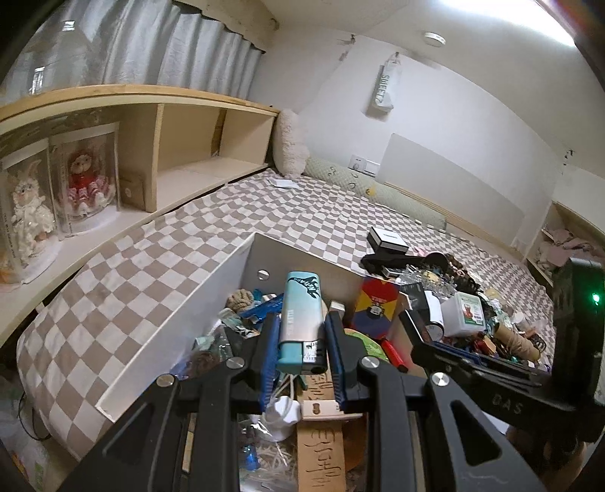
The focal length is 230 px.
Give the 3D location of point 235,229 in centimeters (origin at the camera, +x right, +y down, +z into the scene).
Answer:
(-15.7, -7.5, 54.9)

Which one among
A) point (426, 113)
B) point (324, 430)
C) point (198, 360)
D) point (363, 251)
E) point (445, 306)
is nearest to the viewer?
point (324, 430)

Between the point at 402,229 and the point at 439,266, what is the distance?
1.257 feet

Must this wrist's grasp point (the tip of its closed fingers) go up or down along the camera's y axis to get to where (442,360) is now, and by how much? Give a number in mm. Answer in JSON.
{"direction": "down", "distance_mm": 38}

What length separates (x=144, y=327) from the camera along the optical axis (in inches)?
10.14

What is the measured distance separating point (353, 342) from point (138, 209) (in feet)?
1.790

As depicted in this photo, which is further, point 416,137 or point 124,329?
point 416,137

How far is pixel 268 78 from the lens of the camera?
107.2 centimetres

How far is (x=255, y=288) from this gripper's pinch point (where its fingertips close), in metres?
0.265

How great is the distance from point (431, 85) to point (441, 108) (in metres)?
0.151

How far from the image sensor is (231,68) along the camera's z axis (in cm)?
82.5

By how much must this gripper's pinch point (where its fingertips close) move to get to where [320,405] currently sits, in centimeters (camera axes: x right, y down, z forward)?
(1.8, 9.4, 4.7)

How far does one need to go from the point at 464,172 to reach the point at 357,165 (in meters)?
0.696

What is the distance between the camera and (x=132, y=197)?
0.422m

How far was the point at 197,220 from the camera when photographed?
0.521m

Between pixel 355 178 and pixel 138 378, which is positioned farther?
pixel 355 178

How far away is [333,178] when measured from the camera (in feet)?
3.872

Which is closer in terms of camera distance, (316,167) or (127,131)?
(127,131)

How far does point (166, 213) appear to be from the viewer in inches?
19.40

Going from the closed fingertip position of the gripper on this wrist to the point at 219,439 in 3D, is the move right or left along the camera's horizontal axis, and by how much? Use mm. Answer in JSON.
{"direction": "left", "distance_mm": 20}

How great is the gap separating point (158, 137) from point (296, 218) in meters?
0.467

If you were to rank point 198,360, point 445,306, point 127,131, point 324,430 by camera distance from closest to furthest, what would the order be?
point 324,430 < point 198,360 < point 127,131 < point 445,306

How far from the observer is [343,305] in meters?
0.350

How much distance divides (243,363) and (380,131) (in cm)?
137.9

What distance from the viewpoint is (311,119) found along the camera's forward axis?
1173 millimetres

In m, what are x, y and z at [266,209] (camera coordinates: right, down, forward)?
(-0.103, -0.154, 0.697)

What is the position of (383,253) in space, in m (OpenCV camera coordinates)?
(0.262, -0.021, 0.698)
